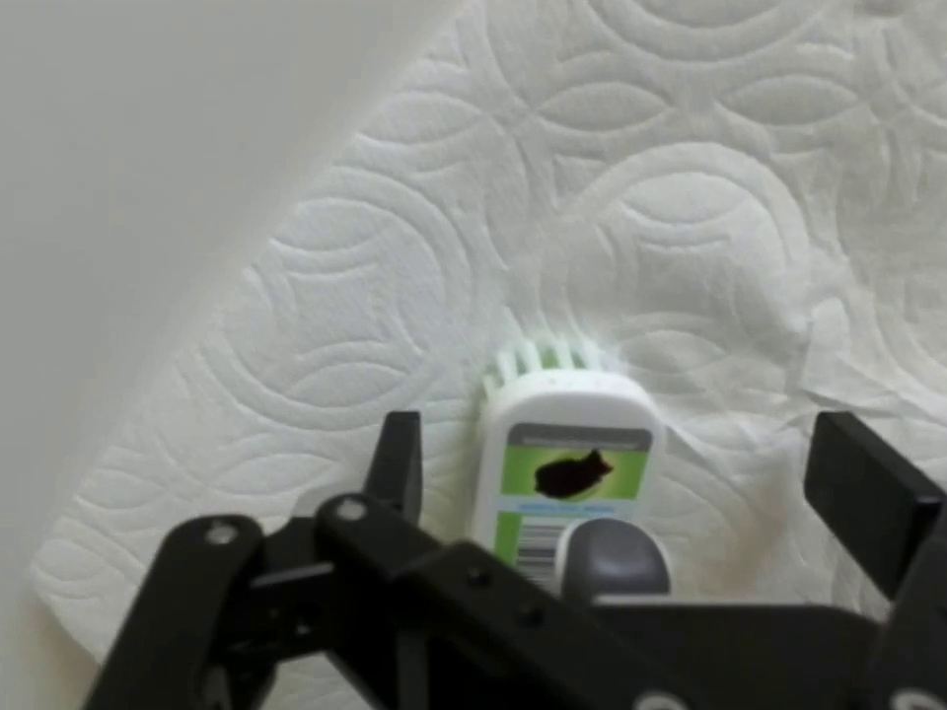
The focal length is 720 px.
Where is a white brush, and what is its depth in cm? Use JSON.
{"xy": [570, 472], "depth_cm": 14.6}
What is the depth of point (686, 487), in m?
0.166
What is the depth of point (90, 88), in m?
0.141
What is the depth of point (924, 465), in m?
0.160
